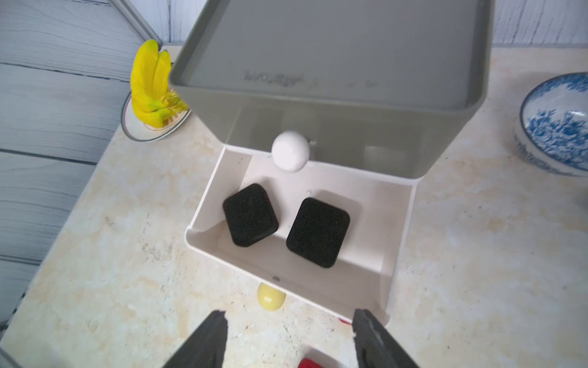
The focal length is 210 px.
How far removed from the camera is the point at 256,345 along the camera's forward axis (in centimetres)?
28.4

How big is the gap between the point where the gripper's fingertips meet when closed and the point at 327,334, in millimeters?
213

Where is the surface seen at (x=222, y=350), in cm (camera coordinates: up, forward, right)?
(-6.0, 8.6, -2.9)

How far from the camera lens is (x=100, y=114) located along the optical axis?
50.1 cm

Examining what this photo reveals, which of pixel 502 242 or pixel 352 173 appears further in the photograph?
pixel 502 242

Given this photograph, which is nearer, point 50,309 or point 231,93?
point 231,93

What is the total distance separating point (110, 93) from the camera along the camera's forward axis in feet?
1.670

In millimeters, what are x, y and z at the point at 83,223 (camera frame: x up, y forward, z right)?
(-53, 433, -437)

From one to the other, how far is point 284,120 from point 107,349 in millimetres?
453

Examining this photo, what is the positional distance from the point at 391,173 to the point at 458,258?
0.187 metres

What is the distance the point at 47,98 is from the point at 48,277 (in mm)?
340

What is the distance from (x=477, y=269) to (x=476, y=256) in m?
0.014

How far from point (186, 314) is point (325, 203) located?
0.900 ft

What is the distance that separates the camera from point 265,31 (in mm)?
152

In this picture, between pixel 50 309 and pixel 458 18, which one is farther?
pixel 50 309

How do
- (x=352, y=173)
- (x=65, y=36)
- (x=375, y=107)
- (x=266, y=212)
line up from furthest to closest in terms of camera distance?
(x=65, y=36) → (x=266, y=212) → (x=352, y=173) → (x=375, y=107)

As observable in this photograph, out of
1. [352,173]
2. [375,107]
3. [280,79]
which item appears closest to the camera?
[375,107]

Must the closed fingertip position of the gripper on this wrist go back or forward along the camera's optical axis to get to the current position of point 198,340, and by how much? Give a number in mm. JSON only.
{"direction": "back", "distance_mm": 24}

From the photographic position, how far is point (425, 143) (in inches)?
4.70

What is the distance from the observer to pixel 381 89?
0.113 m

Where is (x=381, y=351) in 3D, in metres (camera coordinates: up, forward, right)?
(-0.047, 0.067, 0.030)

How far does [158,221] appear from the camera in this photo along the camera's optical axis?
0.386 meters

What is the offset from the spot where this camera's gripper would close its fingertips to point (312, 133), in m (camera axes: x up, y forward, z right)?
(0.092, 0.052, 0.015)

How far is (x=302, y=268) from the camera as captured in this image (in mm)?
210

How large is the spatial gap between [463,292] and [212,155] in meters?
0.431

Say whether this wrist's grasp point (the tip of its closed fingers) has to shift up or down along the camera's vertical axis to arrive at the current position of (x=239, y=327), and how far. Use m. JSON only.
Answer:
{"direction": "down", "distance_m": 0.126}

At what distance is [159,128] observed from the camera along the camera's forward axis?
1.449 feet
